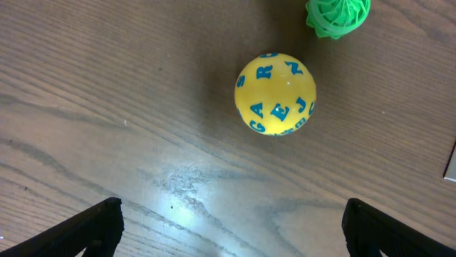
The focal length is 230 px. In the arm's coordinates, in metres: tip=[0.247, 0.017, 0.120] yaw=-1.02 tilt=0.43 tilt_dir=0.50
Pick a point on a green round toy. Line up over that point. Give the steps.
Green round toy: at (336, 16)
Where the gripper would land: (225, 160)
Offset right in the image: about 0.095 m
Offset up in the image: about 0.127 m
Image right, in the arm's axes = (cos(yaw), sin(yaw)) = (cos(-1.02), sin(-1.02)) = (0.523, -0.852)
Image up, in the arm's axes = (-sin(yaw), cos(yaw)) = (0.852, 0.523)
Move = offset right * image right + offset up * image up = 0.095 * (0.523, -0.852) + 0.127 * (0.852, 0.523) = (0.158, -0.015) m
New position = tip + move = (0.247, 0.017) + (0.158, -0.015) = (0.405, 0.002) m
Distance to move = sqrt(0.158^2 + (-0.015)^2) = 0.159 m
Lined up before moving (within 0.02 m)? 0.159 >= 0.02, so no
